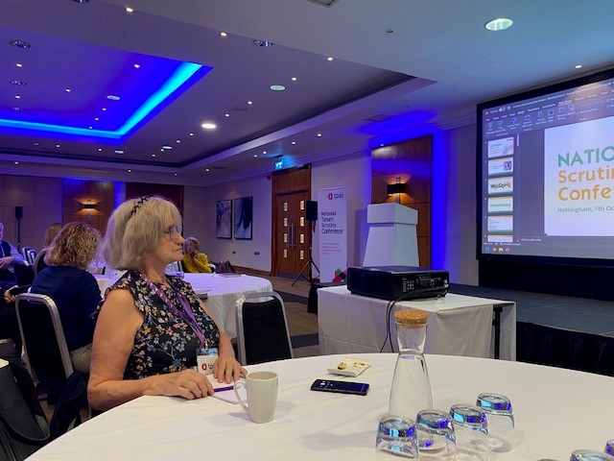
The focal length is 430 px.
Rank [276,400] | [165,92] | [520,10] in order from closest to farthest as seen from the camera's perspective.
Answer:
[276,400], [520,10], [165,92]

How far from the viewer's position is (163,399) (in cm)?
117

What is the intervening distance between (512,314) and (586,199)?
99.1 inches

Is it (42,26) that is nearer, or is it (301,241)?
(42,26)

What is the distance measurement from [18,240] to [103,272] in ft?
33.1

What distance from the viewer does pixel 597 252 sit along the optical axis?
460 centimetres

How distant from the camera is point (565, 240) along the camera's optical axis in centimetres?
488

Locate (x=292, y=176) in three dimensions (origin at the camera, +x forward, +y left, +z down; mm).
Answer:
(10961, 378, -1377)

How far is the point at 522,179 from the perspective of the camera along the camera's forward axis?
5.27 m

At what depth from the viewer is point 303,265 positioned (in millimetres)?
10203

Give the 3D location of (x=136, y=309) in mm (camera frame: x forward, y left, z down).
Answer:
(1429, 564, 262)

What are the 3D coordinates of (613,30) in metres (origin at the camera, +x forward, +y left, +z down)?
(3.82, -2.71, -1.77)

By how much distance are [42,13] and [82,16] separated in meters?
0.32

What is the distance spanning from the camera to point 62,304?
96.5 inches

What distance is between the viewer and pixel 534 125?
5137 mm

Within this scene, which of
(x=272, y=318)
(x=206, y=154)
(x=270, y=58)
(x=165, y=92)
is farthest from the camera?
(x=206, y=154)

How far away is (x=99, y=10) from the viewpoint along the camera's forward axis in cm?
390

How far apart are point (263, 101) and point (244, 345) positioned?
18.2 ft

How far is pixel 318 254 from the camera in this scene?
9938 mm

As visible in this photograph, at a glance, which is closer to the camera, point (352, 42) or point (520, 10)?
point (520, 10)

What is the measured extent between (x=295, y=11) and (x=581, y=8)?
230 cm

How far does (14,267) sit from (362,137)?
604cm

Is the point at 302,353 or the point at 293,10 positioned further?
the point at 302,353
